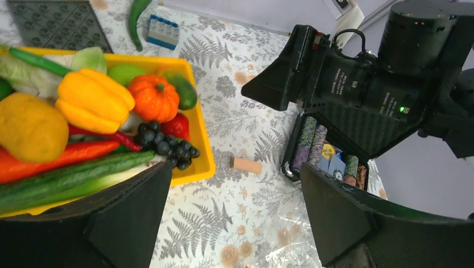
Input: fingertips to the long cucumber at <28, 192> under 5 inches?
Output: no
